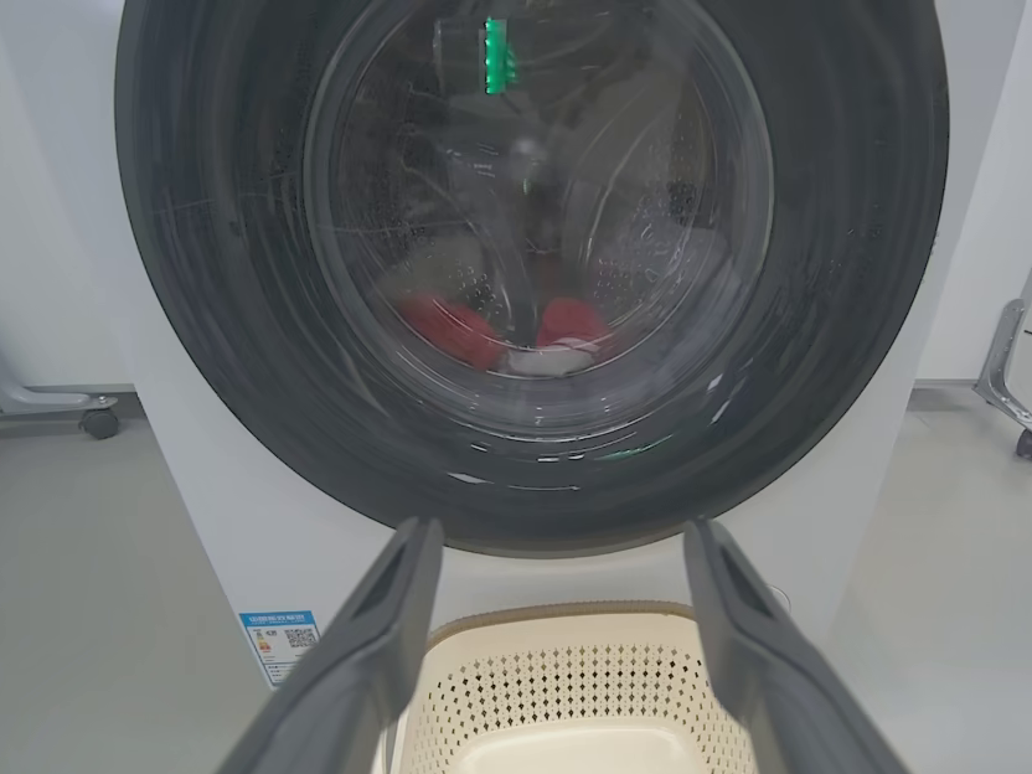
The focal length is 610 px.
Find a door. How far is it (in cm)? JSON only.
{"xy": [215, 311], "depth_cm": 35.0}
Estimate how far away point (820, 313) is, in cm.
37.9
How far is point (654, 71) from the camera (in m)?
0.359
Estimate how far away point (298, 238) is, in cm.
37.2
